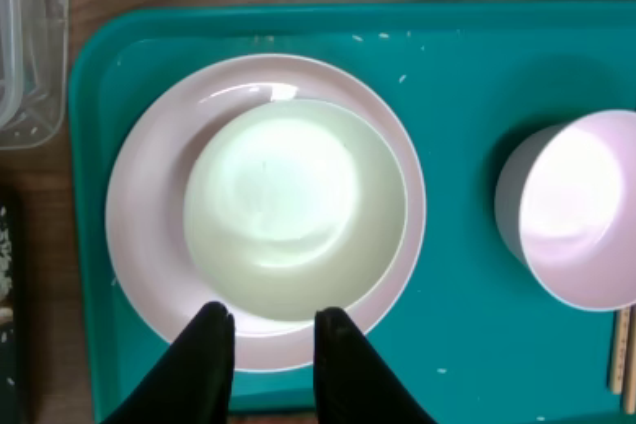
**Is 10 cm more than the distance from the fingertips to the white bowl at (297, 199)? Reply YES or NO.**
NO

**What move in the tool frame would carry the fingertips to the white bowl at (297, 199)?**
right: 1.4 cm, down: 10.1 cm, forward: 20.4 cm

